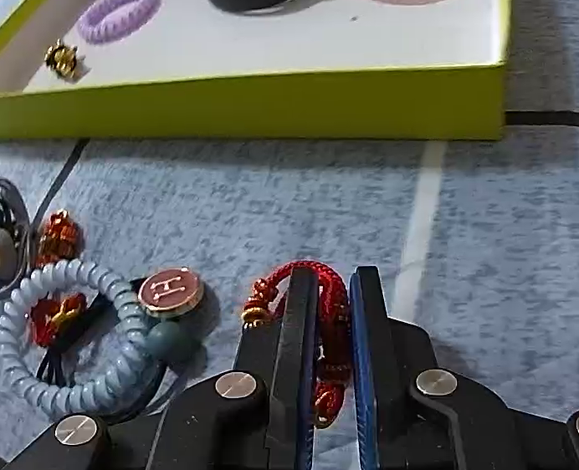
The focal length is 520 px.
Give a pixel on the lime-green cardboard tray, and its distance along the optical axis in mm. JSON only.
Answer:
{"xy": [249, 112], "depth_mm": 175}

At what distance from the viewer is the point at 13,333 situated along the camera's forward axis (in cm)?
15.2

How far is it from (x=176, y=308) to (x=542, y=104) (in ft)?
0.46

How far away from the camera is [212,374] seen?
0.480 ft

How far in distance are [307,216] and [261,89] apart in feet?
0.14

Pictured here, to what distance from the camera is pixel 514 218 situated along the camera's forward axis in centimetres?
14.3

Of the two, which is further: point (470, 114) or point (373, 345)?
point (470, 114)

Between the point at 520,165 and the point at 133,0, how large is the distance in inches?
9.81

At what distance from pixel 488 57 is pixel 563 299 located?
0.333ft

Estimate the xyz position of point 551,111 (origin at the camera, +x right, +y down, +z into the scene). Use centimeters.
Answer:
(9.1, -4.1, 15.8)

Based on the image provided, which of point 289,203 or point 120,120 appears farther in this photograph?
point 120,120

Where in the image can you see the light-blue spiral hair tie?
[74,338]

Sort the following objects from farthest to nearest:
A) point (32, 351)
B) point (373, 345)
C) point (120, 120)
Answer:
1. point (120, 120)
2. point (32, 351)
3. point (373, 345)

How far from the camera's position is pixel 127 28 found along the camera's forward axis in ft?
0.86

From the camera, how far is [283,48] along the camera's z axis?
214 mm

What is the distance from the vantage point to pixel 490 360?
0.410 feet

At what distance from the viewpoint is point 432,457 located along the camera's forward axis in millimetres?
67

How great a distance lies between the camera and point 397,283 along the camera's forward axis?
146 millimetres

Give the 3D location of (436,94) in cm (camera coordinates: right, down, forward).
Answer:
(4.5, -4.2, 14.8)
